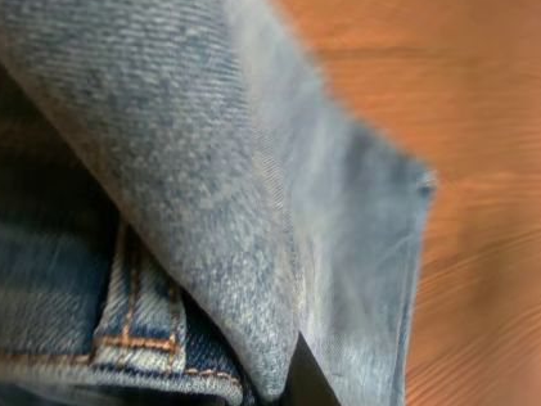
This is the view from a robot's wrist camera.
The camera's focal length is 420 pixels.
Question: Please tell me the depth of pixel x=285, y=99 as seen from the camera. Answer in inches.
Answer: 11.0

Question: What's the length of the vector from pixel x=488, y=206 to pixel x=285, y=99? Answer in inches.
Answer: 11.3

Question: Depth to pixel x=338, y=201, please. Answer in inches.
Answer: 12.3

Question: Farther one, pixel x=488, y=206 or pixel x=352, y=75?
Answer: pixel x=488, y=206

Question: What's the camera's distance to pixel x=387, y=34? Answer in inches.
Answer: 13.6

